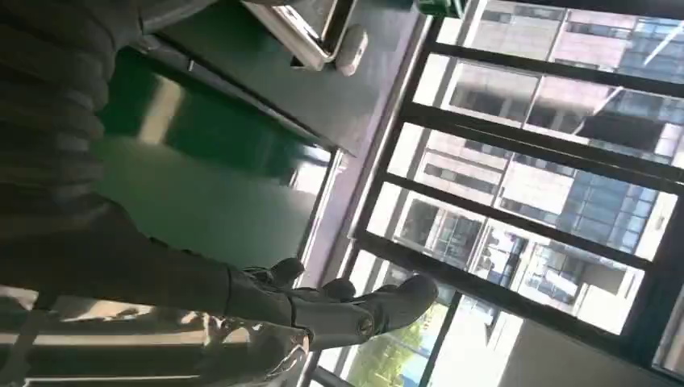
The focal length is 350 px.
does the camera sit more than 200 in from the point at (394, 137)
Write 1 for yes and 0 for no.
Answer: 0
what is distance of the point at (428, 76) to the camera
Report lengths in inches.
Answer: 118.3 in from the camera.
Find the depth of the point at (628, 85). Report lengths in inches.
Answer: Somewhere near 94.0 in.
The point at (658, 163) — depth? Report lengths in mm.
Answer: That's 2250 mm.
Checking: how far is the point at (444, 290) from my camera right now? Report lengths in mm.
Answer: It's roughly 2615 mm from the lens.
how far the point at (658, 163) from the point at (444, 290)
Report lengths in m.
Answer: About 1.634 m apart.
